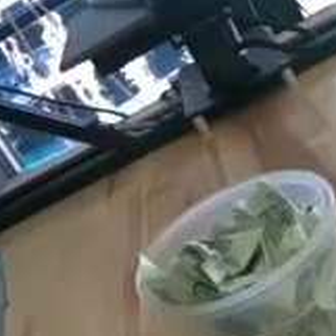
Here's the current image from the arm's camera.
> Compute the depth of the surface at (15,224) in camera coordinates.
approximately 76.3 centimeters
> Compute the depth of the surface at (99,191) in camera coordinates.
approximately 72.9 centimeters
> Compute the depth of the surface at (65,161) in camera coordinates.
approximately 77.0 centimeters
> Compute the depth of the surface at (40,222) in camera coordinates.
approximately 74.0 centimeters
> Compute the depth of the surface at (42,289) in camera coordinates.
approximately 58.9 centimeters
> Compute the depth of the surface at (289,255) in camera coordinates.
approximately 30.4 centimeters
